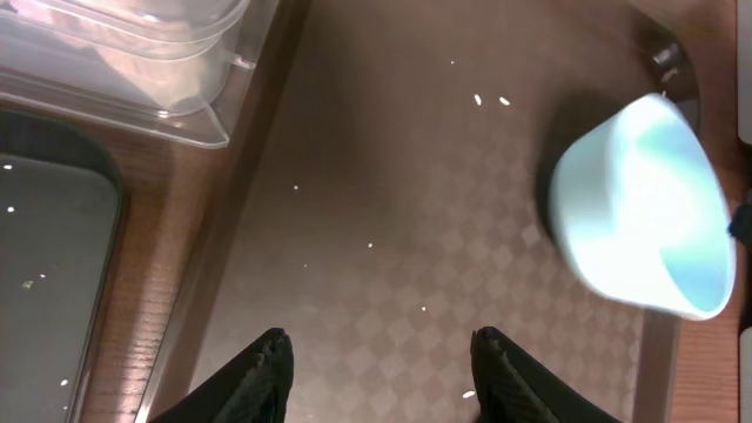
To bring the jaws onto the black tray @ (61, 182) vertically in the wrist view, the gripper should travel 1.6 cm up.
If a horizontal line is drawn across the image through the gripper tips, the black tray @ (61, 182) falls above it.
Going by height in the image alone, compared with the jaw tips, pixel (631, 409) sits lower.
